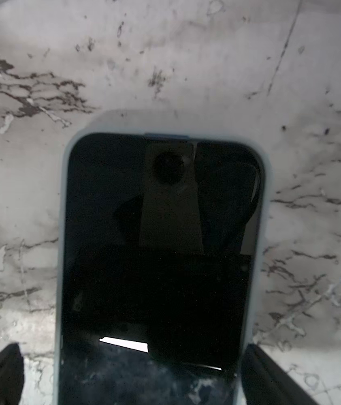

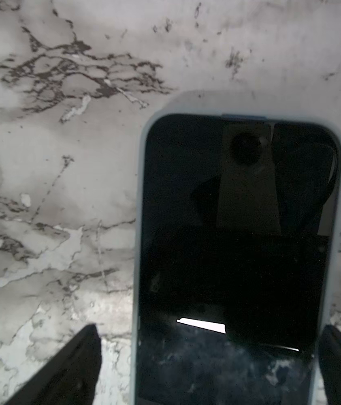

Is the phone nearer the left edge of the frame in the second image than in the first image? No.
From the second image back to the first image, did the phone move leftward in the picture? Yes.
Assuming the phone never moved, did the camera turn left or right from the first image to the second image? Left.
